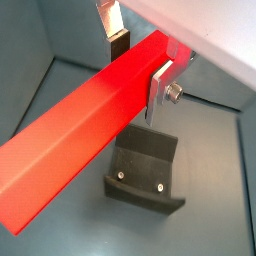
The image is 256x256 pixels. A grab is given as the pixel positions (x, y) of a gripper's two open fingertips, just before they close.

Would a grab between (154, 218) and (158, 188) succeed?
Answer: Yes

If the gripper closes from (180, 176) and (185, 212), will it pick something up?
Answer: No

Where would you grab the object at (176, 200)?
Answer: [[138, 211], [140, 188]]

